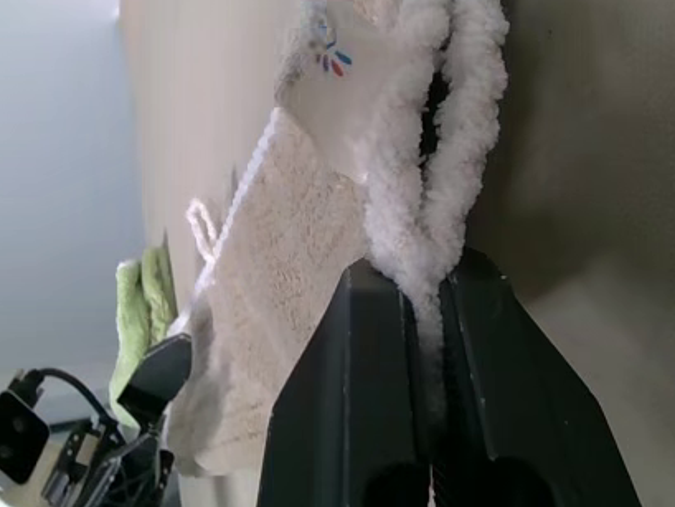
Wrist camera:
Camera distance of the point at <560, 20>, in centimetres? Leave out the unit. 8.9
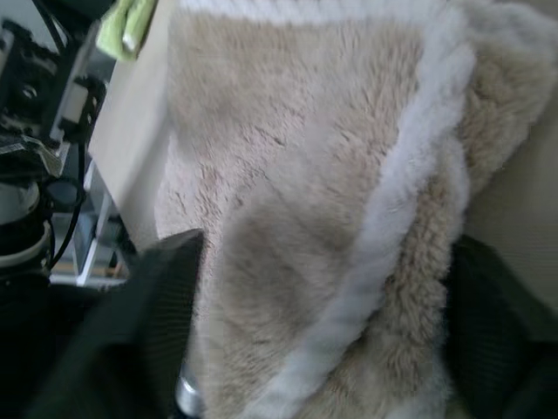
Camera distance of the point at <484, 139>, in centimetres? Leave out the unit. 7.5
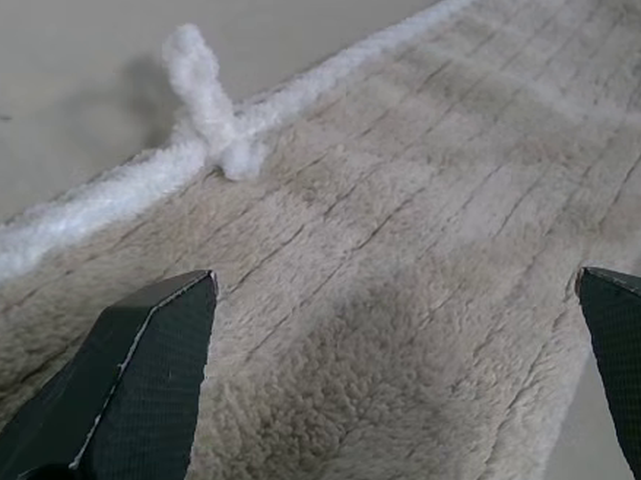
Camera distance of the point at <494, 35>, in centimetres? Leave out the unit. 22.5
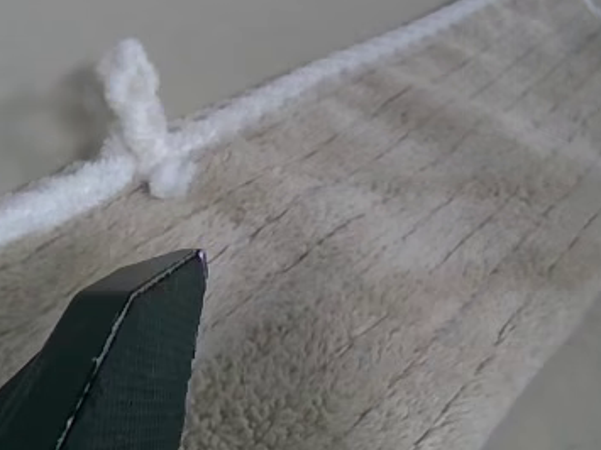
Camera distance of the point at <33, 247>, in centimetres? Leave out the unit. 14.1
